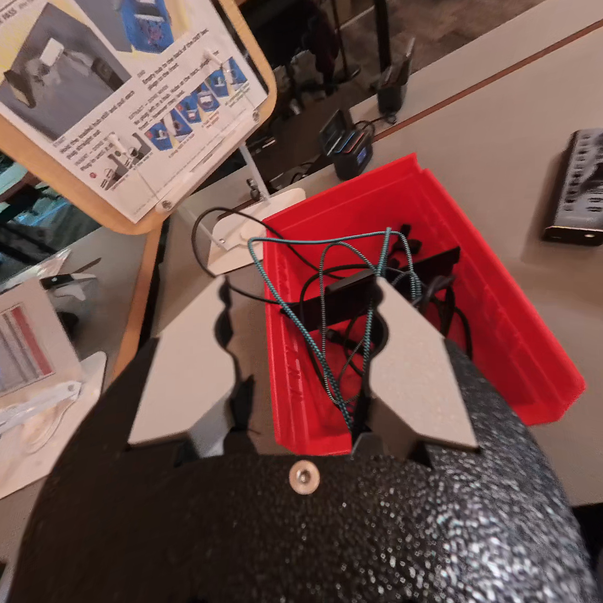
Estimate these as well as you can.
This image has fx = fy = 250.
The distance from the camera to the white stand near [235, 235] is 53 cm.
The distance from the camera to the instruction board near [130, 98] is 31 cm.
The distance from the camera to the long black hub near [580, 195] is 29 cm.
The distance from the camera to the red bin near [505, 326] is 21 cm.
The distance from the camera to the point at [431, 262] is 26 cm.
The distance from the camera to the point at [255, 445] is 31 cm.
